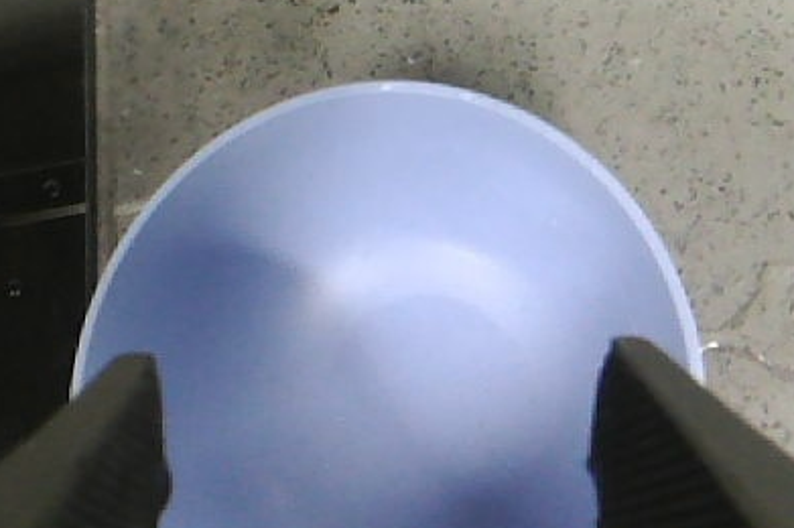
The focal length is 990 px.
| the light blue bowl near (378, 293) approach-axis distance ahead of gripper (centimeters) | 16.9 |
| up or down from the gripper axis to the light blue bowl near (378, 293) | down |
